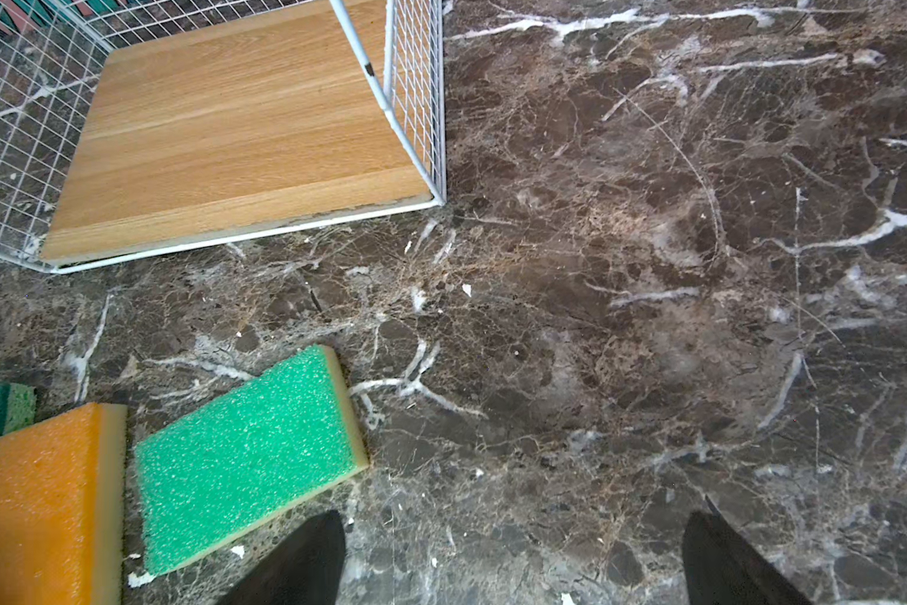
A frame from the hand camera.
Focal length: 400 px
Input: If the green sponge at [269, 444] is handed over to where the orange sponge at [45, 599] sits, which way does it travel in the image, right or left?
Output: left
Input: To push the orange sponge at [45, 599] away from the green sponge at [269, 444], which side of the orange sponge at [45, 599] does my hand go on, left or right, from the camera's view?
Output: right
Input: After mirroring the image top-to-bottom, which would appear higher, the green sponge at [269, 444] or the orange sponge at [45, 599]?
Output: the orange sponge
